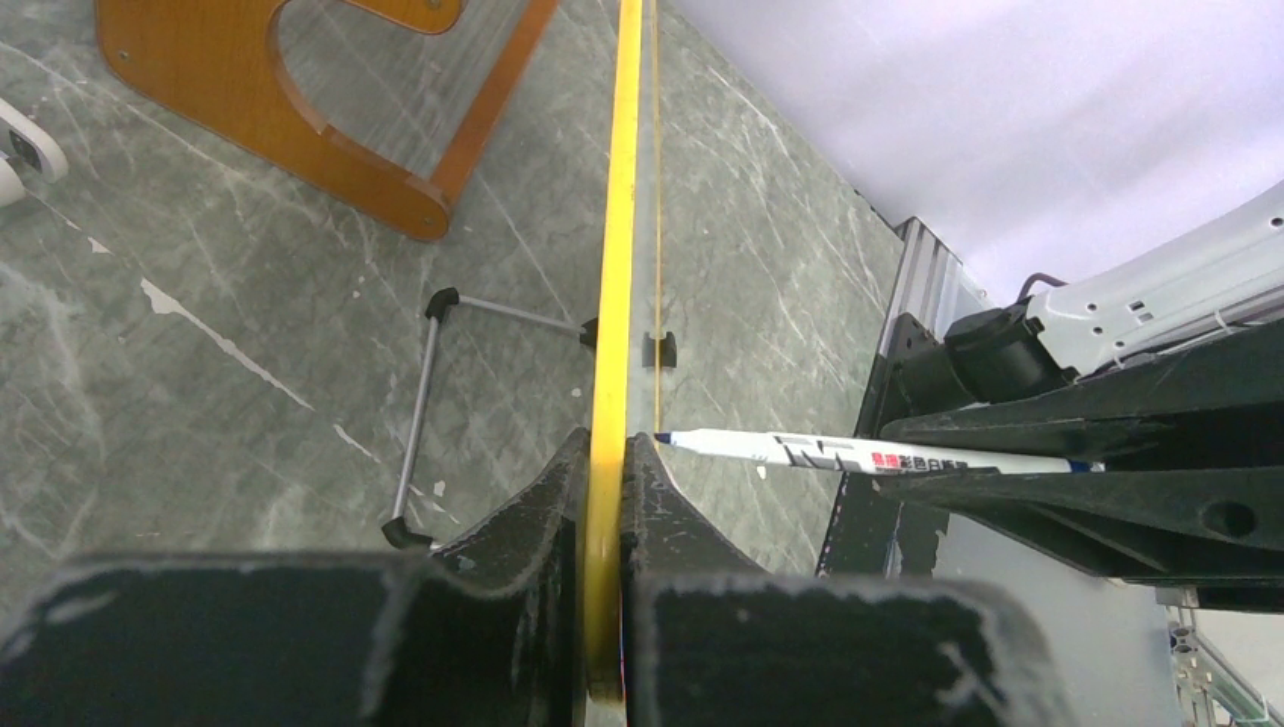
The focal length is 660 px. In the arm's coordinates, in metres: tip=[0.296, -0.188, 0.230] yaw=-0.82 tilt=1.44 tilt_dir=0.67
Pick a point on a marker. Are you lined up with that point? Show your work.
Marker: at (795, 450)
Going straight down, the gripper lands at: (384, 598)
Error right in the picture: about 0.068 m
Error up in the picture: about 0.017 m
Picture right, in the arm's axes = (cos(yaw), sin(yaw)) = (cos(-0.82), sin(-0.82)) = (0.682, -0.731)
Picture up, in the arm's axes = (-sin(yaw), cos(yaw)) = (0.731, 0.682)
Move = error right * picture right + error up * picture up = 0.068 * (0.682, -0.731) + 0.017 * (0.731, 0.682) = (0.059, -0.038) m
New position = tip + move = (0.296, -0.188) + (0.059, -0.038) = (0.355, -0.226) m
Length of the move = sqrt(0.059^2 + (-0.038)^2) = 0.070 m
Lined up (within 0.02 m)? 0.070 >= 0.02, so no
